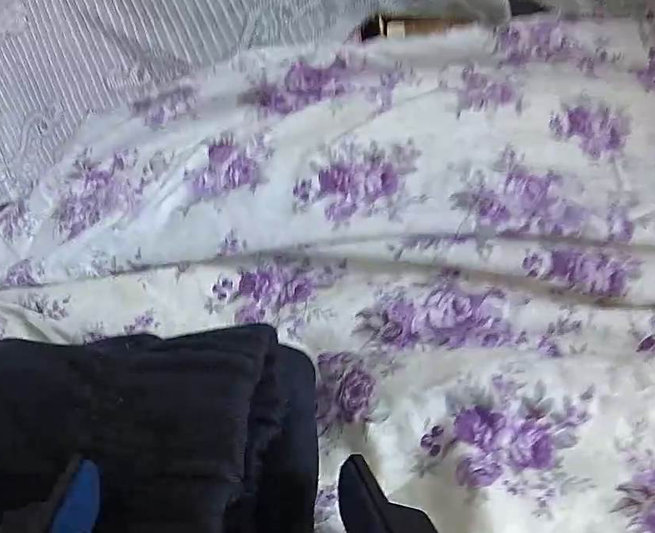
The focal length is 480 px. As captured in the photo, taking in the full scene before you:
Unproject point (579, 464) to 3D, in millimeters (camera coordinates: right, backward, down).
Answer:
(90, -139, 61)

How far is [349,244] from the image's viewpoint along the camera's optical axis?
23.2cm

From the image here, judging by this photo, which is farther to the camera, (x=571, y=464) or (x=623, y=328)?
(x=623, y=328)

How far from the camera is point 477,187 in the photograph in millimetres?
237

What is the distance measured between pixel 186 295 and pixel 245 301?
0.035 m

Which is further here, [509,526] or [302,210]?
[302,210]

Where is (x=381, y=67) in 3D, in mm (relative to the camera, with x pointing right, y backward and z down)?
(38, -285, -124)

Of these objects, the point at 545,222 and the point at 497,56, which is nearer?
the point at 545,222

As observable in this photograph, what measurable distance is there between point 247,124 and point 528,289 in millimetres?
180

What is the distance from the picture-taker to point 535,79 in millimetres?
275

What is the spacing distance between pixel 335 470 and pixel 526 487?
6.7cm

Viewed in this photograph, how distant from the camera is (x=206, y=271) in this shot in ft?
0.829

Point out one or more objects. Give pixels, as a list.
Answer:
- pants (100, 434)

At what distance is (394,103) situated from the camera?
0.270m

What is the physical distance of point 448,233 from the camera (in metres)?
0.225

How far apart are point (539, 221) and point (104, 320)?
0.236 meters

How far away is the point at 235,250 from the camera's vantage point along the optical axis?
0.247 meters

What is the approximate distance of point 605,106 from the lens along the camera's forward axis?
0.269 metres
